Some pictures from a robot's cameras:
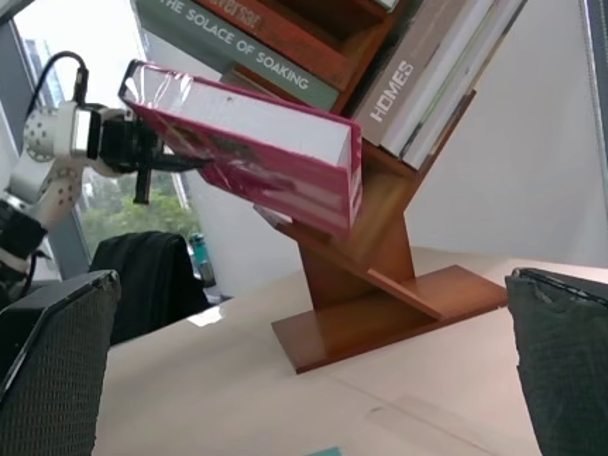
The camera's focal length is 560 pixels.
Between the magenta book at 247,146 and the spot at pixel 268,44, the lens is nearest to the magenta book at 247,146.
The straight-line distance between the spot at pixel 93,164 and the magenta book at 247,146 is 0.22 m.
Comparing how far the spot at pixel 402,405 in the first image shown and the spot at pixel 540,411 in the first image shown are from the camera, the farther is the spot at pixel 402,405 in the first image shown.
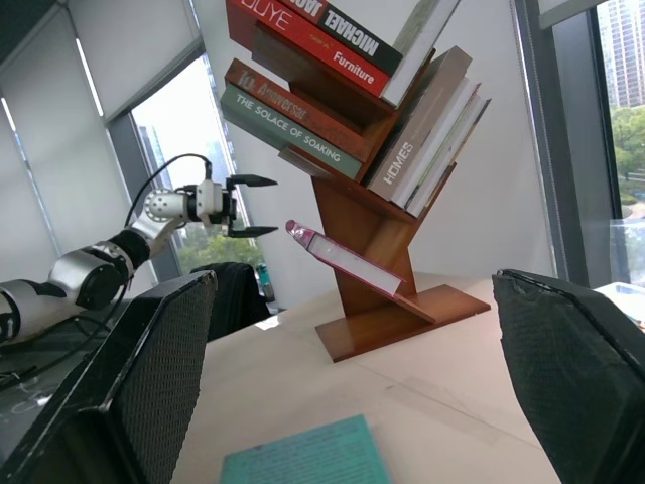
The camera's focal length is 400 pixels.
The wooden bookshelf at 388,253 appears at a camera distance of 0.64 m.
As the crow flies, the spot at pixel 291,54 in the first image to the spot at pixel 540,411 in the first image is 0.46 m.
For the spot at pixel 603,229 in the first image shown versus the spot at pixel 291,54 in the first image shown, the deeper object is the spot at pixel 603,229 in the first image shown.
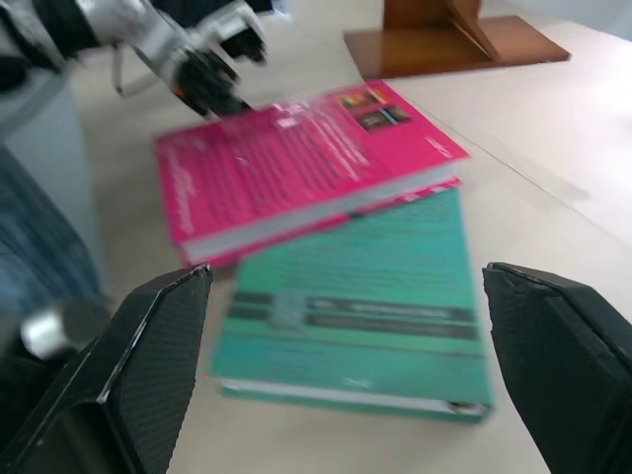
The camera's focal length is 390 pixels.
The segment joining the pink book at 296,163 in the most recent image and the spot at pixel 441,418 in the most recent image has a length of 0.22 m.
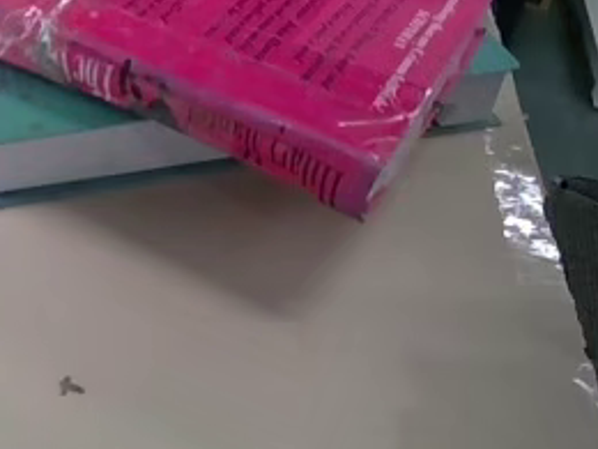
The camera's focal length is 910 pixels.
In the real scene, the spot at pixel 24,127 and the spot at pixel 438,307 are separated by 0.16 m, point to point.
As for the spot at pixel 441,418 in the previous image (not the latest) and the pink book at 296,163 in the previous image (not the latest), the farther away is the pink book at 296,163 in the previous image (not the latest).
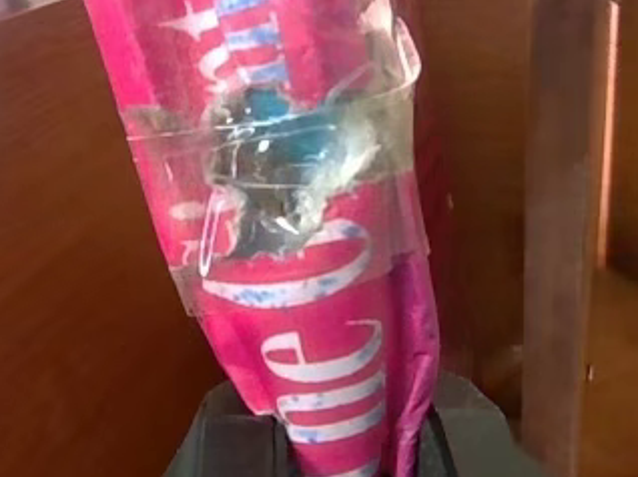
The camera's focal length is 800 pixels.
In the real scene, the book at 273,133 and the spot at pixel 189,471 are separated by 0.03 m, point to point.
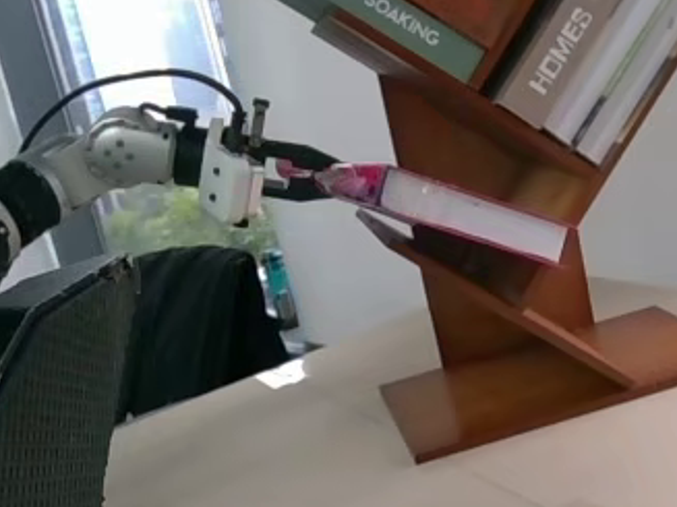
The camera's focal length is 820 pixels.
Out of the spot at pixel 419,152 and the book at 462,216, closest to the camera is the book at 462,216.
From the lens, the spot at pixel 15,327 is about 0.07 m away.
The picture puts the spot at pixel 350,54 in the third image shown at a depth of 0.56 m.
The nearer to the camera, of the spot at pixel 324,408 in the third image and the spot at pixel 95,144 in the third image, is the spot at pixel 324,408 in the third image.
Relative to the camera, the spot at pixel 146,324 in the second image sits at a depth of 0.07 m.
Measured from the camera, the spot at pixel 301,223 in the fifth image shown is 0.07 m away.
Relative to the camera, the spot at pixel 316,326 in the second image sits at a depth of 0.75 m.
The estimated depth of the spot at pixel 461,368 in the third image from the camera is 0.23 m.
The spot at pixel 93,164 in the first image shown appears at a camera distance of 0.54 m.
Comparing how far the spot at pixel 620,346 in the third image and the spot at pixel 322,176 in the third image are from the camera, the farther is the spot at pixel 322,176 in the third image.
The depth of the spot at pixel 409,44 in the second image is 0.52 m.
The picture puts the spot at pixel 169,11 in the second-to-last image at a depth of 0.07 m.
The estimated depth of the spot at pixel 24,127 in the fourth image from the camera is 0.33 m.
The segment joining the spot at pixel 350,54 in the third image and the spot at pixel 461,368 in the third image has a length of 0.48 m.
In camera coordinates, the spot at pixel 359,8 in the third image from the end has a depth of 0.37 m.
